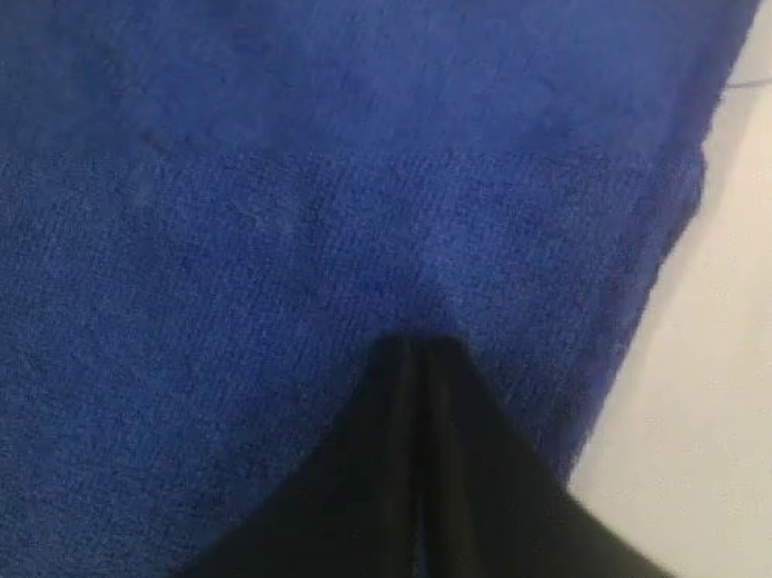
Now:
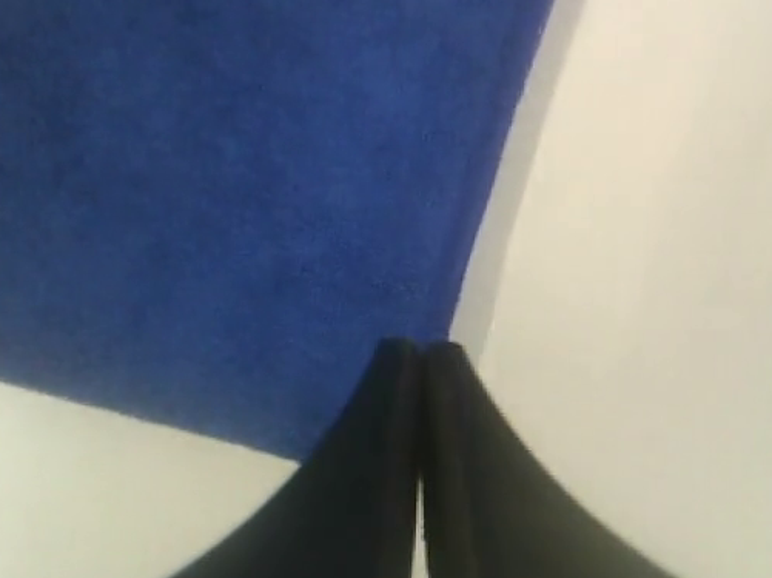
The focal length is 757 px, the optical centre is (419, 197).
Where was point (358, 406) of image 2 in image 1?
on the gripper
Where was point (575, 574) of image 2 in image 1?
on the gripper
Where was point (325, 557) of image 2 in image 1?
on the gripper
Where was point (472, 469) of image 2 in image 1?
on the gripper
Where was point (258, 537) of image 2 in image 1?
on the gripper
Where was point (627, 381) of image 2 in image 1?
out of view
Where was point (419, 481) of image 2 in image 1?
on the gripper
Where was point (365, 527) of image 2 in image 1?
on the gripper
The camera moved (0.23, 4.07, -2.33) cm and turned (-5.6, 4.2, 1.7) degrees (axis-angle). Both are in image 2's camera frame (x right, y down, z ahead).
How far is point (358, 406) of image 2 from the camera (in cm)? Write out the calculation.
Match in image 1: it moves with the camera, so can't triangulate
Estimated depth ≈ 9.3 cm
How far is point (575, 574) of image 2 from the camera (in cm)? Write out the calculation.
Match in image 1: it moves with the camera, so can't triangulate
Estimated depth ≈ 6.2 cm
